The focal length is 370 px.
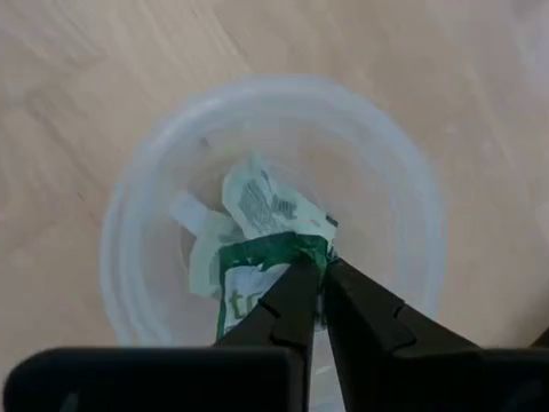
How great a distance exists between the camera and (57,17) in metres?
0.139

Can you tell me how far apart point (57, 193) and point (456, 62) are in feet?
0.629

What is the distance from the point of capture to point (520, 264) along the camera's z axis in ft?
0.639

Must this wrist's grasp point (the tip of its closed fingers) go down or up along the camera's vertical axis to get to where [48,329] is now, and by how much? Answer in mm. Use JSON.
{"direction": "down", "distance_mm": 27}

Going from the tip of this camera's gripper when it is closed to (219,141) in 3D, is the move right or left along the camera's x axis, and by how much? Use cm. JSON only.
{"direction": "left", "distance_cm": 3.6}

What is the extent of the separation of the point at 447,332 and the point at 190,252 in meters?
0.109

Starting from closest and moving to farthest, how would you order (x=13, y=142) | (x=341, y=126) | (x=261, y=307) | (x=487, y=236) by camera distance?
(x=261, y=307)
(x=13, y=142)
(x=341, y=126)
(x=487, y=236)

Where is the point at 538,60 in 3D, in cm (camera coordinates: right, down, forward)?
(14.4, -8.0, 19.8)

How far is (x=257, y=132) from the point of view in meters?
0.159

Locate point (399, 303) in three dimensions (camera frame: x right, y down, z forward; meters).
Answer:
(0.025, 0.020, 0.075)

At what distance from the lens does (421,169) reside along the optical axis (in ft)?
0.588

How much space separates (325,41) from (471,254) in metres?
0.128

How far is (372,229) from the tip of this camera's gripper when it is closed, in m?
0.072

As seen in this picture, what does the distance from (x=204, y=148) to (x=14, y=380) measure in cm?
12.4

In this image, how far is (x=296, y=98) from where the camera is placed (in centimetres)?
16.3

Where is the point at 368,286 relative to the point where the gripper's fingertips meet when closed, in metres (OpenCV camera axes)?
(0.009, -0.001, -0.025)

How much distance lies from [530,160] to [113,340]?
8.72 inches

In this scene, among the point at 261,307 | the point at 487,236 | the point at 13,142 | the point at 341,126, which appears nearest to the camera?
the point at 261,307

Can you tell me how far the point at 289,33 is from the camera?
0.162 m

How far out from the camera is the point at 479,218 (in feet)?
0.617

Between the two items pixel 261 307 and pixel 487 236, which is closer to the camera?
pixel 261 307

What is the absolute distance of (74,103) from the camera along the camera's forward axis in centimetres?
14.1

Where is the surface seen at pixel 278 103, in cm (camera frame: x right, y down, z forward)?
(0.2, -4.5, 16.1)

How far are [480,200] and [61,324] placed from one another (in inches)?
7.84

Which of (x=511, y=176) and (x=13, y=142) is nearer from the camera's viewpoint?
(x=13, y=142)

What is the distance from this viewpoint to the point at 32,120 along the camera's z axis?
0.450 feet

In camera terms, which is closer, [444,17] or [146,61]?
[146,61]
